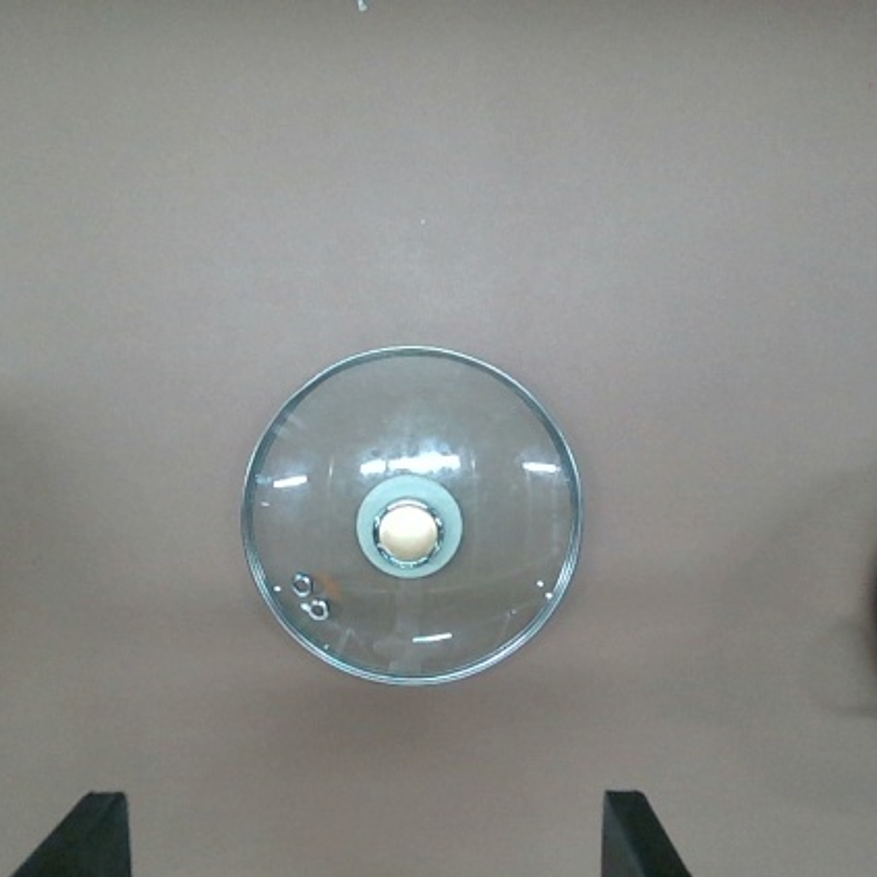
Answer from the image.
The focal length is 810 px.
Question: In the wrist camera image, what side-to-side and up-down translation aligns the tool tip with the lid near (415, 506)? Roughly is fine.
Answer: The move is 1 centimeter right and 3 centimeters up.

Question: Is the gripper going to be short of the lid near (415, 506) even after moving 56 centimeters in the direction it points?
Answer: nope

